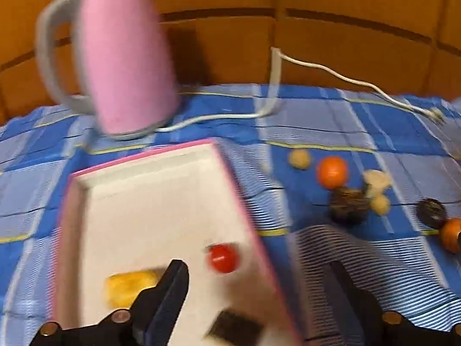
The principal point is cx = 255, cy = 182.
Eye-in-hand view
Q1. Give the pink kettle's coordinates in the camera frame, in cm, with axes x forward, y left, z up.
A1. 27.9, 17.1, 18.4

